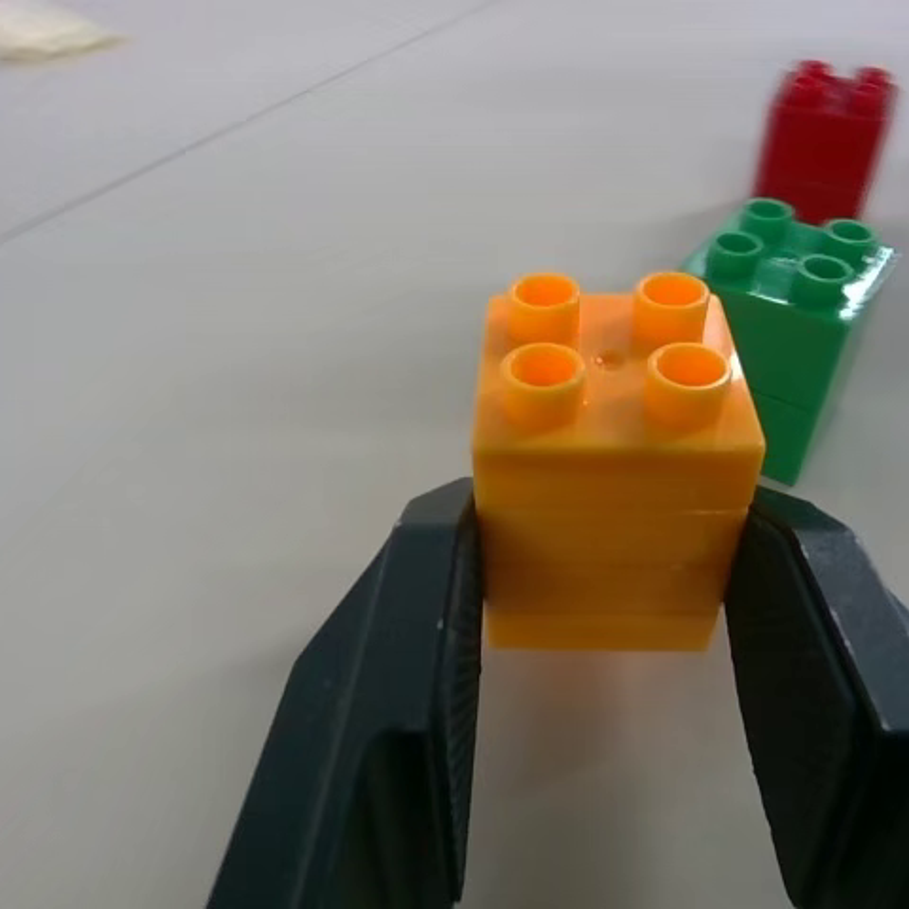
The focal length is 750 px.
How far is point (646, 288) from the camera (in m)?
0.097
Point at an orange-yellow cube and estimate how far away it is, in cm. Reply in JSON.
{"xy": [612, 464], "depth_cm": 8.2}
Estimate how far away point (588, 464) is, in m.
0.082
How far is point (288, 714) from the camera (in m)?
0.063
